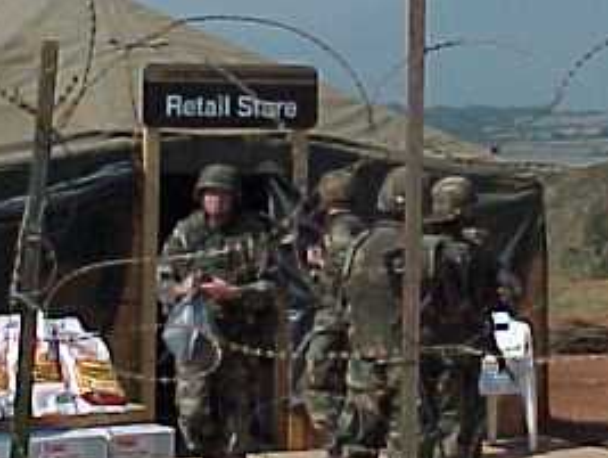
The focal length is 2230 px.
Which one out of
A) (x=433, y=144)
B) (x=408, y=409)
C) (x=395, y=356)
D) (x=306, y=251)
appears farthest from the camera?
(x=433, y=144)

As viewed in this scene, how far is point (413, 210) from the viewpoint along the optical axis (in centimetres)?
439

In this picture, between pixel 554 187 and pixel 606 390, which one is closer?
pixel 606 390

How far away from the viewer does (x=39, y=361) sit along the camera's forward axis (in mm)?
10909

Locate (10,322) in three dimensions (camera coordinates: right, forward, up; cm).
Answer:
(-145, 1101, -46)

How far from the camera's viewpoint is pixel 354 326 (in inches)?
344

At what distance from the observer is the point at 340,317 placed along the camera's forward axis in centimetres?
982

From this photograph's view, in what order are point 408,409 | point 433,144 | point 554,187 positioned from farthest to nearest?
point 554,187 > point 433,144 > point 408,409

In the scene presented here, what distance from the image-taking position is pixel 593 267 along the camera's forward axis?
2416 centimetres

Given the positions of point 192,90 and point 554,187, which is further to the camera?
point 554,187

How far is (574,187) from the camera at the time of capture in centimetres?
2551

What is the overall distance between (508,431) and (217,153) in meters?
2.28

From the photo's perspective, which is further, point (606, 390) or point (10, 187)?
point (606, 390)

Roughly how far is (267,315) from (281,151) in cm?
278

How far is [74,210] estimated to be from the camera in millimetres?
12013

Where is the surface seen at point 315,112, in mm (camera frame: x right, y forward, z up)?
(61, 11879, 620)

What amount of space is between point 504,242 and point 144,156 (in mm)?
2506

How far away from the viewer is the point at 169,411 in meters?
12.7

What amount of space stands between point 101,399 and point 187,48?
3.76m

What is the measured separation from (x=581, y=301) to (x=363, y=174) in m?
8.35

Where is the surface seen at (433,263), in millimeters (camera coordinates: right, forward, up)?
(510, 8741, -134)

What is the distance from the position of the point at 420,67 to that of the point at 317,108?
7.86 m

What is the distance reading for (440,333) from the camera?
8.87 metres
